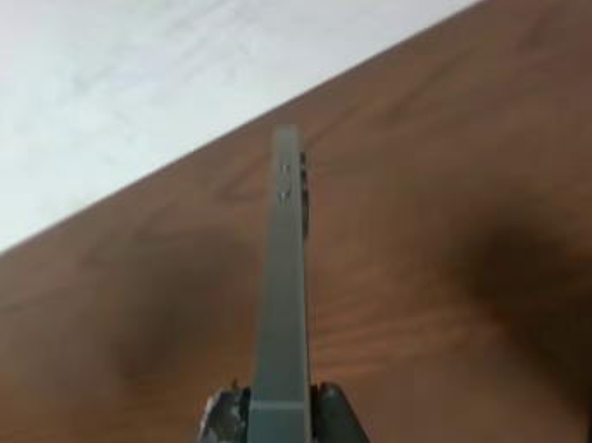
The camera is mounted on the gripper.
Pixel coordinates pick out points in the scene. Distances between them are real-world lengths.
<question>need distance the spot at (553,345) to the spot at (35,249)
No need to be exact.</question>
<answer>approx. 69 centimetres</answer>
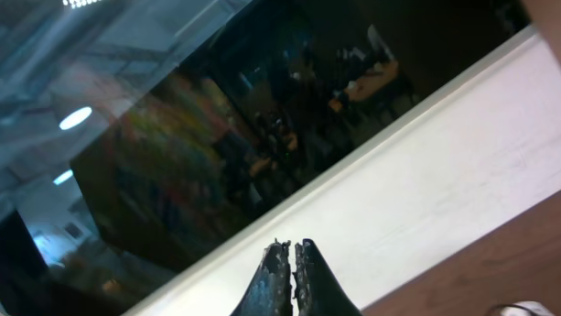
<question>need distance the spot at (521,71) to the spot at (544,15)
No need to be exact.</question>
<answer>approx. 13 centimetres</answer>
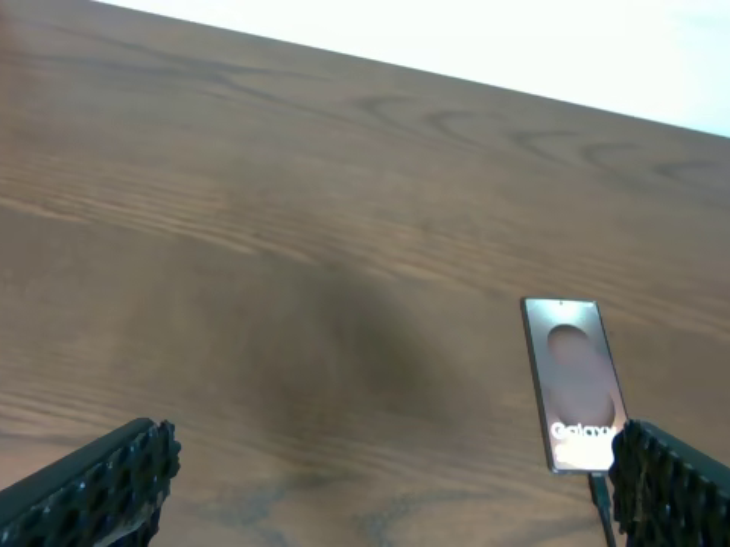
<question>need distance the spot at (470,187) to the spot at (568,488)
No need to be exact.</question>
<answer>approx. 32 centimetres</answer>
